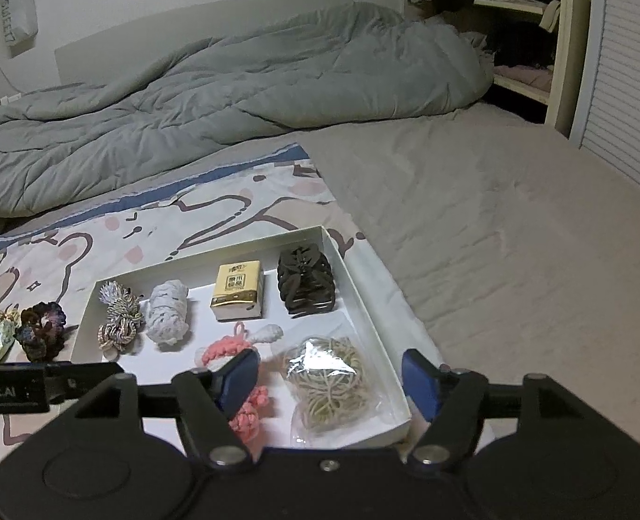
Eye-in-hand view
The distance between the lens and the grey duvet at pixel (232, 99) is 79 cm.
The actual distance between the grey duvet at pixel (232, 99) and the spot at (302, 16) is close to 46 cm.
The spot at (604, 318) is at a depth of 34 cm.
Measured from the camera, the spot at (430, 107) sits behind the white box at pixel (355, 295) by 53 cm.
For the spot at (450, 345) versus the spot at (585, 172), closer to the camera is the spot at (450, 345).
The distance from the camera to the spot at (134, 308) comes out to 38 cm.
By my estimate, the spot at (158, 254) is 50 cm from the camera.
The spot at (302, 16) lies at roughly 95 cm from the camera.
